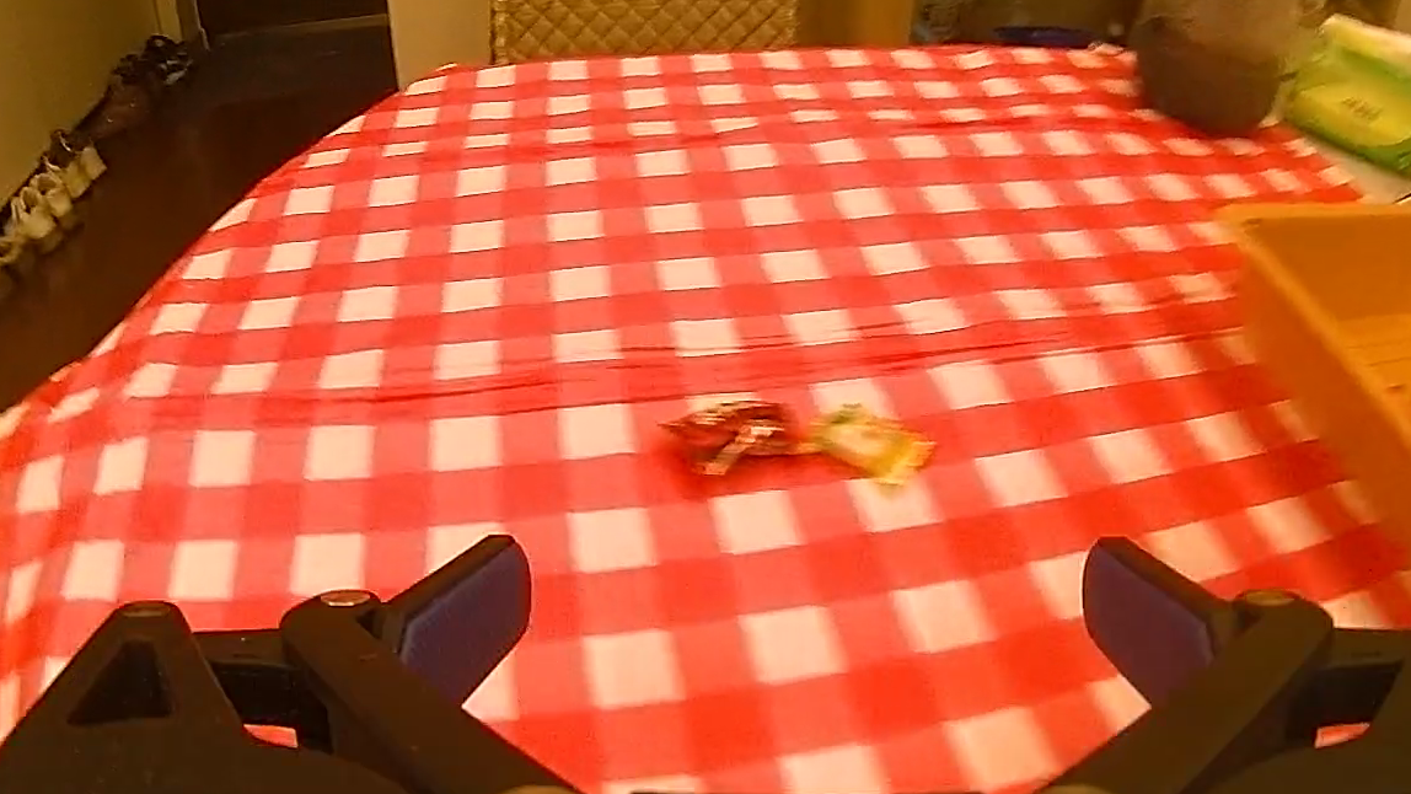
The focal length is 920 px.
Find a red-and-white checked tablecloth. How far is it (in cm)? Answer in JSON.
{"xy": [585, 234], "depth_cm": 48.6}
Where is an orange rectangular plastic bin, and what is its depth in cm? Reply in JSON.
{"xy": [1341, 277], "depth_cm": 45.8}
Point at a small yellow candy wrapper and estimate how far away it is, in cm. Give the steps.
Location: (875, 440)
Endpoints: (818, 419), (919, 470)
Apparent span = √((919 − 818)² + (470 − 419)²) = 113 px
Physical span ≈ 4.6 cm
Distance = focal length × physical span / apparent span = 920 × 4.6 / 113 = 37.5 cm
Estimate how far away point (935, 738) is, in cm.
27.2
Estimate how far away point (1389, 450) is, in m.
0.328
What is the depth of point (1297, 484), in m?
0.370
